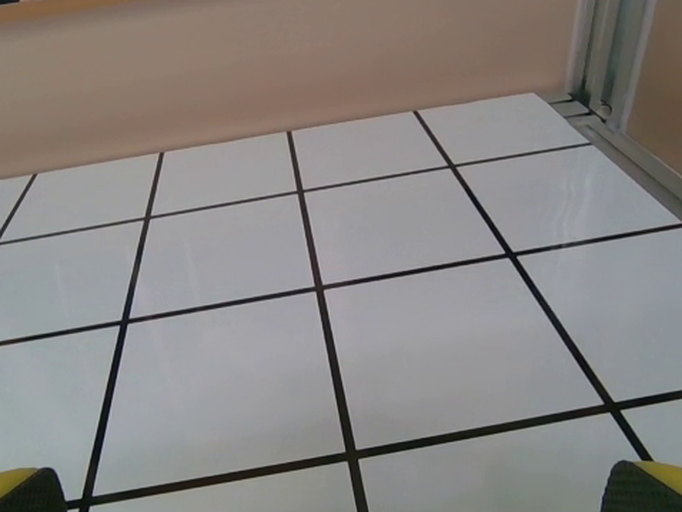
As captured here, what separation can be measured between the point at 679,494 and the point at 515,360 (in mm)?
165

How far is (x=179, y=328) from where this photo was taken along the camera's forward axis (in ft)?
0.893

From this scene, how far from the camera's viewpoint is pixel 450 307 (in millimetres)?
267

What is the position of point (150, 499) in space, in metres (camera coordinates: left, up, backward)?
(0.070, -0.089, -0.198)

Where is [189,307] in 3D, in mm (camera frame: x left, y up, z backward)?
(78, -26, -285)

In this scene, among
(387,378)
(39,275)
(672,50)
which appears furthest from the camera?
(672,50)

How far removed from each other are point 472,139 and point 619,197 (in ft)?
0.370

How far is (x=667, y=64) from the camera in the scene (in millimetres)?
411

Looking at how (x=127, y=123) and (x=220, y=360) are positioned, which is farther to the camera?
(x=127, y=123)

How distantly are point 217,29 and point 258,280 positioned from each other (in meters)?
0.231

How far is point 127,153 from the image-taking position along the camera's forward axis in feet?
1.520

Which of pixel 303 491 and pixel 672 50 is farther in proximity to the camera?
pixel 672 50

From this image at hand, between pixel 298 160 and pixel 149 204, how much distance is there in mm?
108

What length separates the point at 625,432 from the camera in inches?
8.03

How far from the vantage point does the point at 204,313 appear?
11.05 inches

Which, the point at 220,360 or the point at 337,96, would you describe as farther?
the point at 337,96

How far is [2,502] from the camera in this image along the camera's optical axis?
74mm

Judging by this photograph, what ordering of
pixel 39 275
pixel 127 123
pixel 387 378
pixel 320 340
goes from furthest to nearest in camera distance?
pixel 127 123, pixel 39 275, pixel 320 340, pixel 387 378

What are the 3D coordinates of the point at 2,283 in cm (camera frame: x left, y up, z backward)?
(19.7, -1.6, -31.8)

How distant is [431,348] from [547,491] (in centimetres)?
7.6

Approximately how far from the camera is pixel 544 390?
0.223m

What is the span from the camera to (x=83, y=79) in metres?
0.433

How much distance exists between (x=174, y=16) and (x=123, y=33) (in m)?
0.041
